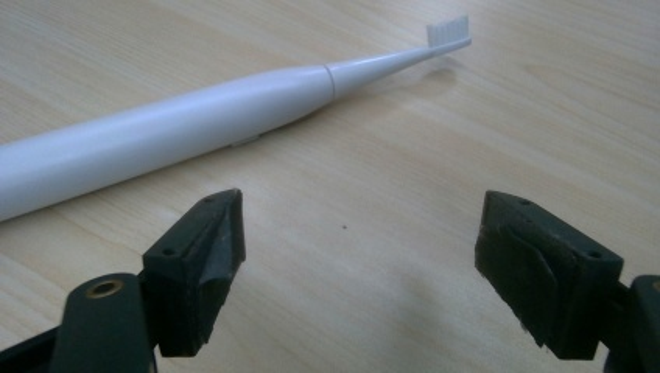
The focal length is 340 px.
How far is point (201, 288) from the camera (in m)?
0.067
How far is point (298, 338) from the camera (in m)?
0.118
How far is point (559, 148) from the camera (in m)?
0.167
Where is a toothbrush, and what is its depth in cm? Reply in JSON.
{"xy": [61, 163], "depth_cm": 12.3}
